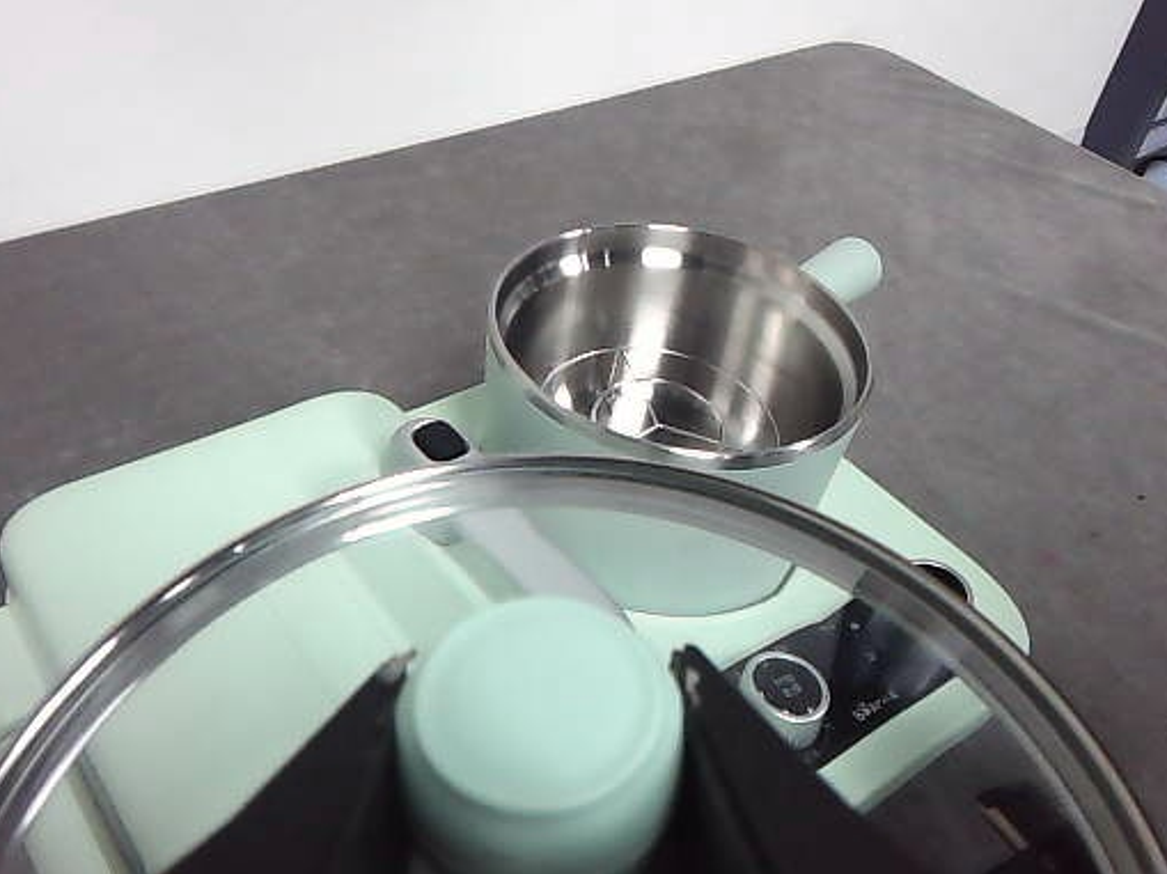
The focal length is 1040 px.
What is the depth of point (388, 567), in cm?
38.7
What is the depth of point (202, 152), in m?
0.705
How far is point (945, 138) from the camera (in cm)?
90.6
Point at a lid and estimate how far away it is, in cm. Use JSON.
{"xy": [205, 781], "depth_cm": 32.0}
